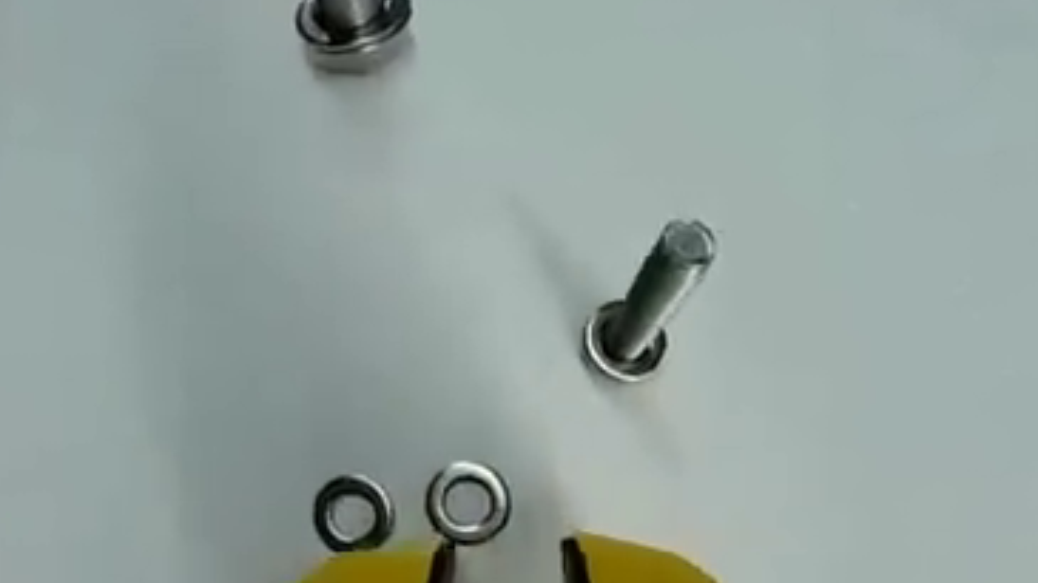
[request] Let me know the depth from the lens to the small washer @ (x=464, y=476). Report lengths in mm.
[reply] Approximately 133 millimeters
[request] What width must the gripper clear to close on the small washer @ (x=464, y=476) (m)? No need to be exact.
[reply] Approximately 0.02 meters
